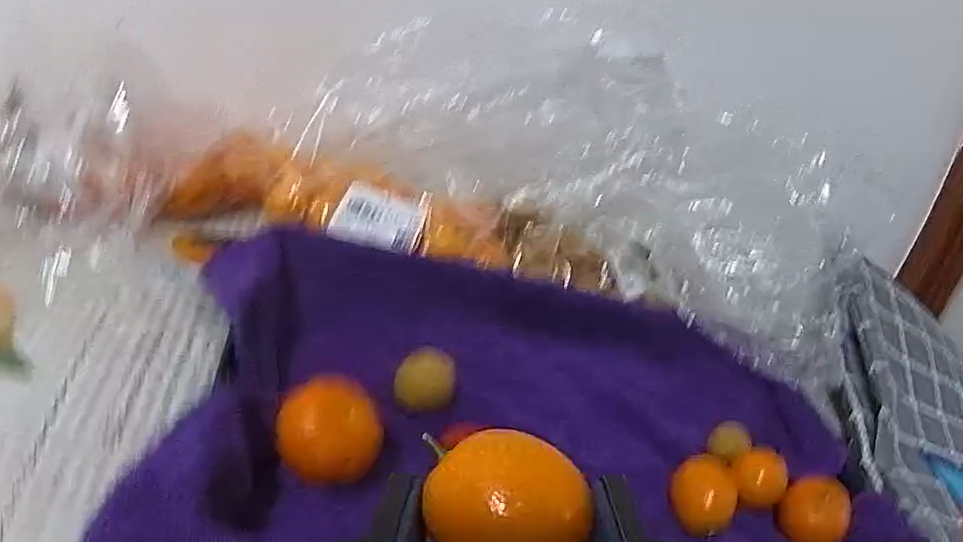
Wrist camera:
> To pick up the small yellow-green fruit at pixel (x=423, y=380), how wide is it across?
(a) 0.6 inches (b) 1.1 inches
(b)
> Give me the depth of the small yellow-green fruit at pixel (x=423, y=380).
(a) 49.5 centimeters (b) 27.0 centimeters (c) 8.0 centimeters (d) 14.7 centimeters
(b)
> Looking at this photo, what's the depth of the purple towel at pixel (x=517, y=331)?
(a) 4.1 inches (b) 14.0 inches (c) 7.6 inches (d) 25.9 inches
(b)
